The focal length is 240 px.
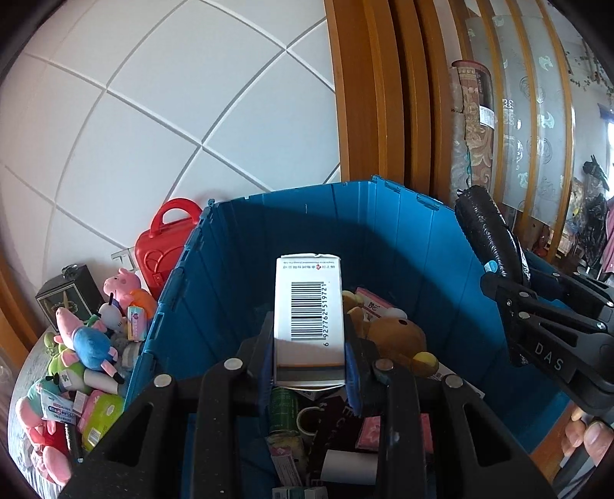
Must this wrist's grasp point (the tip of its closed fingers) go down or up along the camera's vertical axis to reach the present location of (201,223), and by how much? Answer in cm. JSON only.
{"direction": "up", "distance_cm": 9.3}

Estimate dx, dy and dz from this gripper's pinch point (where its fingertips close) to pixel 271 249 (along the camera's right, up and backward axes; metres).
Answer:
(-0.082, 0.060, -0.429)

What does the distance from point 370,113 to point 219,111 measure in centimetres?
46.6

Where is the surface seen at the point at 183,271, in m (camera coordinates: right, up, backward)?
(-0.132, -0.012, -0.229)

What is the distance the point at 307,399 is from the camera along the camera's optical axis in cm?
33.7

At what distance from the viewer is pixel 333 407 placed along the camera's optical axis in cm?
26.6

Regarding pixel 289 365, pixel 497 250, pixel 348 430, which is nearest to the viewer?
pixel 289 365

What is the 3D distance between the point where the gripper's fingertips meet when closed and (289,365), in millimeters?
41

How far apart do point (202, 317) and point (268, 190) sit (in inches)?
23.00

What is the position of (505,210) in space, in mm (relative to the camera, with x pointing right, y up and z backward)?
(1162, 290, -979)

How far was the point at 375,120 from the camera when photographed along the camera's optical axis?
64.0 cm

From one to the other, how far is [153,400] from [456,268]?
1.249ft

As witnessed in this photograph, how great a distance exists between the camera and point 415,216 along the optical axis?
398mm

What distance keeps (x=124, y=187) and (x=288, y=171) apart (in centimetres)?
54.8

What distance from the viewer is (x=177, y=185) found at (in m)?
0.623

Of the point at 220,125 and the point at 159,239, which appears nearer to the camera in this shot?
the point at 159,239

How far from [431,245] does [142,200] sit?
2.564ft

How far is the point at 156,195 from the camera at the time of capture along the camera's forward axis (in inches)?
23.91

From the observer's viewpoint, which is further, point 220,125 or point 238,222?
point 220,125

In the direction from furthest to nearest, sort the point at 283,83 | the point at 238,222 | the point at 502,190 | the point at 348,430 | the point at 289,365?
the point at 502,190
the point at 283,83
the point at 238,222
the point at 348,430
the point at 289,365

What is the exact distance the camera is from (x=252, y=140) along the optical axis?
650mm

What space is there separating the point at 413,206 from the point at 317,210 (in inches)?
8.91

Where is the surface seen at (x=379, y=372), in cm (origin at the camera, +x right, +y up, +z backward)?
(2.5, -3.9, -7.2)

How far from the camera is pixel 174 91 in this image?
482mm

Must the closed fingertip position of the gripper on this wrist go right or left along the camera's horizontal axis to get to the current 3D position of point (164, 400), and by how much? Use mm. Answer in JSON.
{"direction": "left", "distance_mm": 44}

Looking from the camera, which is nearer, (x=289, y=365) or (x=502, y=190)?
(x=289, y=365)

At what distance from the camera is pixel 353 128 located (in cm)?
63.2
